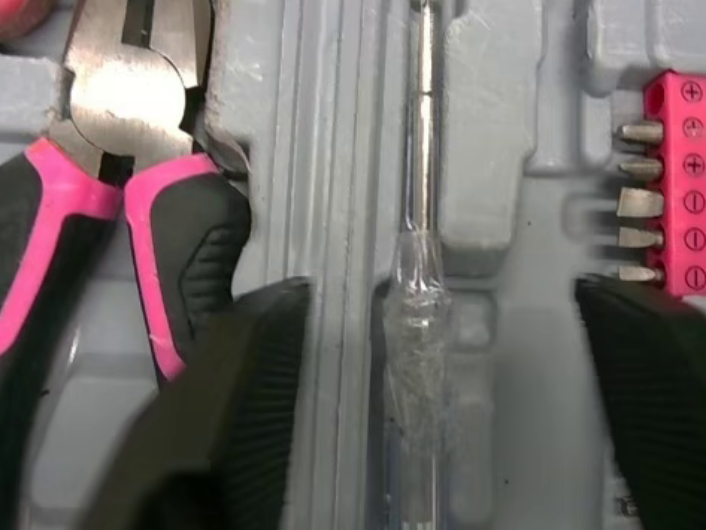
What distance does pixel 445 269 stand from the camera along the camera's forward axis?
12.0 cm

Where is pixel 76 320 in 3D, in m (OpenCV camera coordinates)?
(-0.056, 0.011, 0.122)

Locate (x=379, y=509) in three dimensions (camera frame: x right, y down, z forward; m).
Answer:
(0.005, 0.048, 0.115)

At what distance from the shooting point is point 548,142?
12.4 cm

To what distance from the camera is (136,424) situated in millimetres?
69

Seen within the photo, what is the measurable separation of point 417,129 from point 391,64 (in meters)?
0.015

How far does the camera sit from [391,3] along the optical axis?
4.80 inches

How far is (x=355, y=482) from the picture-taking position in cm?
11.3

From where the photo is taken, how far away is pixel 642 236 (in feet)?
0.386

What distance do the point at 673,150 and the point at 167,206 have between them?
10.2 cm

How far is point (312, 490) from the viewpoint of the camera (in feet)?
0.367

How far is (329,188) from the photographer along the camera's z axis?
117mm

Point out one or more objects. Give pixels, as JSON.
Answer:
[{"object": "clear screwdriver", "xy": [424, 262]}]
